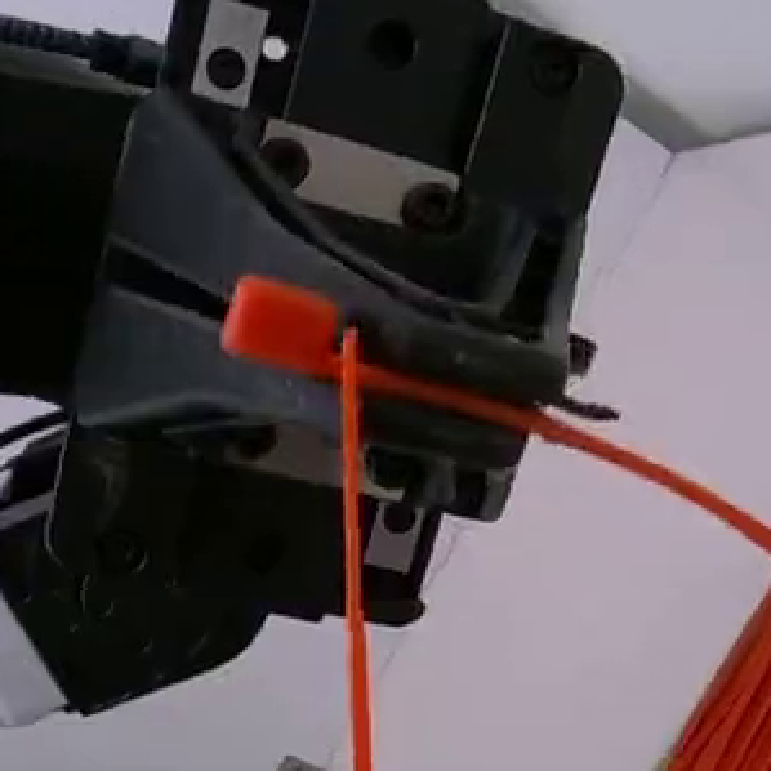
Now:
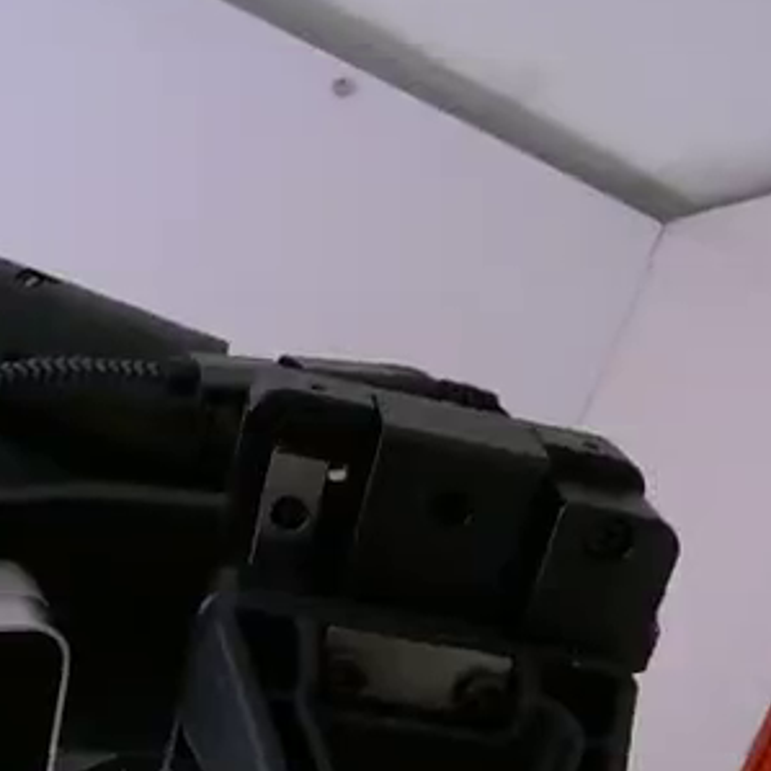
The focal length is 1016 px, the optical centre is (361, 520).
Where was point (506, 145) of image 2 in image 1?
hidden
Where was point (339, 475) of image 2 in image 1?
moved
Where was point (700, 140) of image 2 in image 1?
[724, 64]
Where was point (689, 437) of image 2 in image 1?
[677, 372]
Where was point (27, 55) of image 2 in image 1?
out of view
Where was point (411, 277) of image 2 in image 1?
hidden
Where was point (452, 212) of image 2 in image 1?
hidden
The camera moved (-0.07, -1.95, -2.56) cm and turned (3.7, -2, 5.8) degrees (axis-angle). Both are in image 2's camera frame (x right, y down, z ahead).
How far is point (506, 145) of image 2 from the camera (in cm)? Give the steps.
Same point in image 1: hidden, so can't triangulate
Depth by eye ≈ 85.3 cm
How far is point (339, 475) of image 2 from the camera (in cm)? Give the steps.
Same point in image 1: it moved, so can't triangulate
Depth by eye ≈ 15.7 cm
